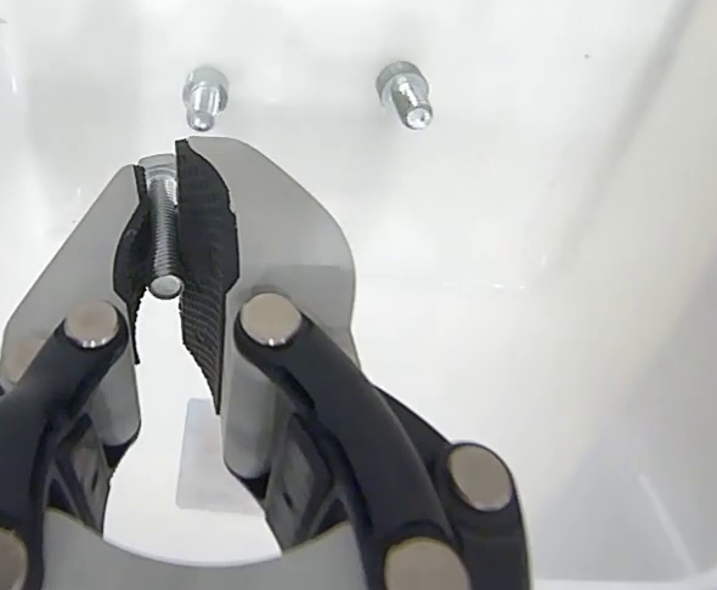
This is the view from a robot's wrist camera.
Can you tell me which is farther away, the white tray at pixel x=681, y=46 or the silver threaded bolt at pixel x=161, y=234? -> The white tray
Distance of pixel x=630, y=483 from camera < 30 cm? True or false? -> True
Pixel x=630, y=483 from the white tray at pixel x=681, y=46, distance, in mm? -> 116 mm
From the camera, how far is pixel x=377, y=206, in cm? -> 18.9 cm
